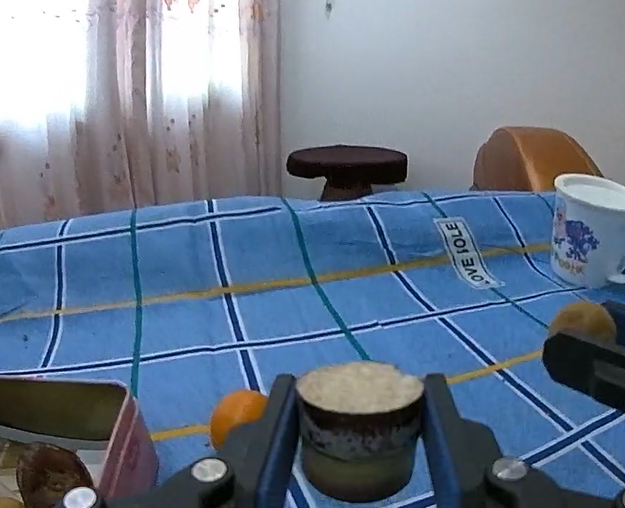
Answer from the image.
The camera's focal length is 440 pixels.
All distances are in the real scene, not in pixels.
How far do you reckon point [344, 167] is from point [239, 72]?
About 71.3 centimetres
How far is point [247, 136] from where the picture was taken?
About 217.1 centimetres
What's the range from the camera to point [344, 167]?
About 203.0 centimetres
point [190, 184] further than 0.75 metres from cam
Yes
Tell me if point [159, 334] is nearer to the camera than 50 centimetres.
Yes
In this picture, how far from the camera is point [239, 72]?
About 201.1 centimetres
